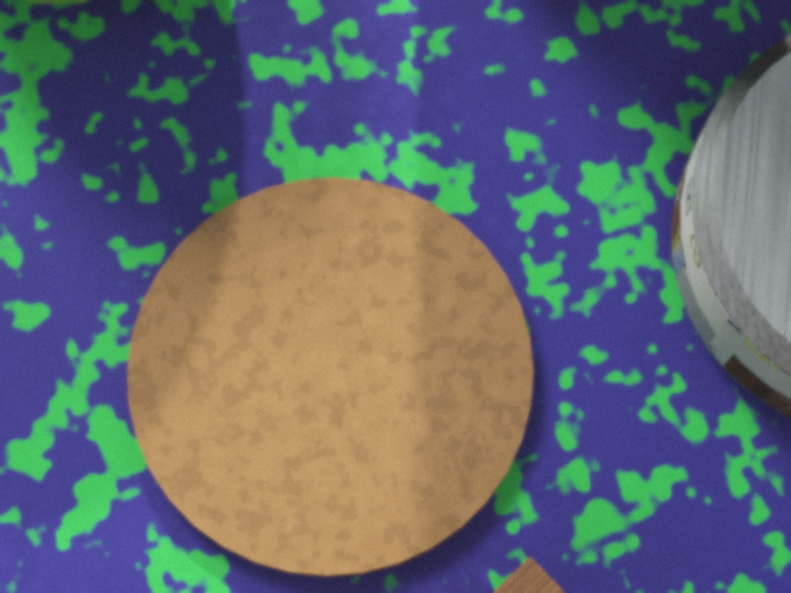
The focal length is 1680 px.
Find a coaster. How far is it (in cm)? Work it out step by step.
Pixel: (330, 377)
Opposite edges: (187, 518), (472, 234)
Size in pixels = √((472 − 187)² + (518 − 234)²) = 402 px
Real size ≈ 8.6 cm
Distance from the camera = focal length × real size ÷ size in pixels = 1680 × 8.6 ÷ 402 = 35.9 cm
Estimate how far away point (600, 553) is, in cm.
35.0
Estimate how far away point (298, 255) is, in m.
0.363
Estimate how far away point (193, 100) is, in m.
0.376
